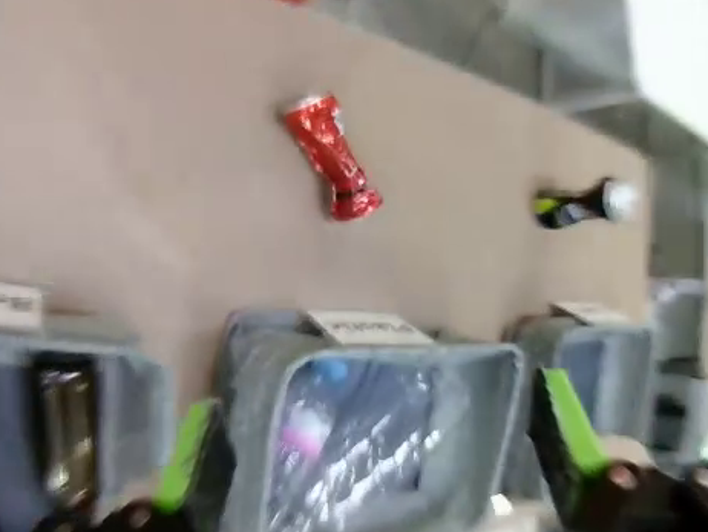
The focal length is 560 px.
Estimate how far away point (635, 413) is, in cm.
77.9
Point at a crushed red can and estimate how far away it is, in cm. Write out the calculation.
Position in the image: (311, 118)
Edge pixels: (303, 98), (362, 216)
Apparent size = √((362 - 303)² + (216 - 98)²) = 132 px
Physical size ≈ 12.0 cm
Distance from the camera = focal length · physical size / apparent size = 560 · 12.0 / 132 = 50.9 cm
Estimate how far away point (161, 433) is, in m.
0.376
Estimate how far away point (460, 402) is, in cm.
59.7
